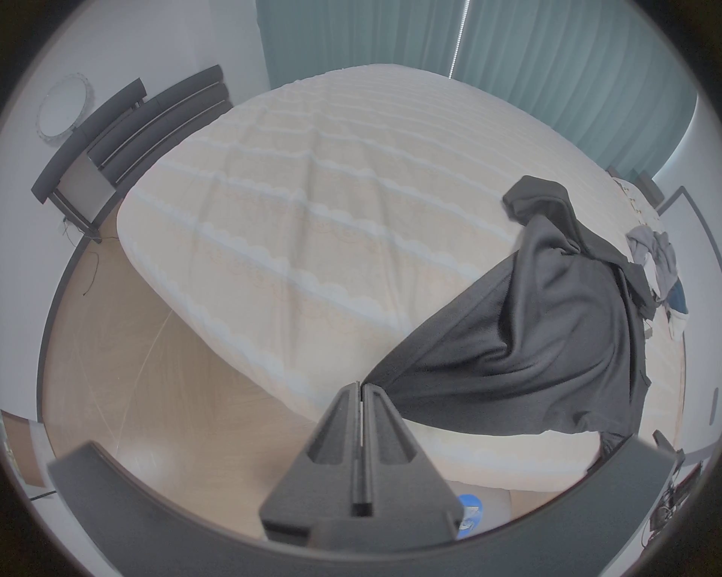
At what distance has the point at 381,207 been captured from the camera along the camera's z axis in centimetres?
19.7

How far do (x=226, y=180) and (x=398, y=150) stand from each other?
0.24 meters

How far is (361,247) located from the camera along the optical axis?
0.578 feet

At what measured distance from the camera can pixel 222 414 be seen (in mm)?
448

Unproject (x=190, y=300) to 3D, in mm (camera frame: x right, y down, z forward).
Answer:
(-162, 11, 150)

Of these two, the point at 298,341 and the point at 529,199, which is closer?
the point at 298,341

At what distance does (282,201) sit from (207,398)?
646 mm

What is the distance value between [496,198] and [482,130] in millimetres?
272

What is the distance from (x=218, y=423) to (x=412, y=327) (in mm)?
668

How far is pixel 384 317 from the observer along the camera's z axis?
0.15 metres

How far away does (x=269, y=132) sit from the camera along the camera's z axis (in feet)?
0.83

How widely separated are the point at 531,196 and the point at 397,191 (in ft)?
0.55

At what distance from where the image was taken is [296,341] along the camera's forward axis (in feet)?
0.47

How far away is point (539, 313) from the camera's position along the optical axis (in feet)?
0.45

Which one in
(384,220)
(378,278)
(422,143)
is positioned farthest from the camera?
(422,143)

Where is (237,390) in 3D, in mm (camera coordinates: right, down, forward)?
(-365, 303, 482)

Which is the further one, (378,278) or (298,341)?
(378,278)

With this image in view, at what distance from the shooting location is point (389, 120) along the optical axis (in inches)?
11.53

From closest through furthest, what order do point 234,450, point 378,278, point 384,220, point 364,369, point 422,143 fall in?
point 364,369, point 378,278, point 384,220, point 422,143, point 234,450

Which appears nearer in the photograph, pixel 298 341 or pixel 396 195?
pixel 298 341

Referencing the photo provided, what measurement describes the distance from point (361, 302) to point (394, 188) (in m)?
0.14

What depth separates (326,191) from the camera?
20.2 cm

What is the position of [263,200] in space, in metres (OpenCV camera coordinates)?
(-0.107, -0.098, 0.192)
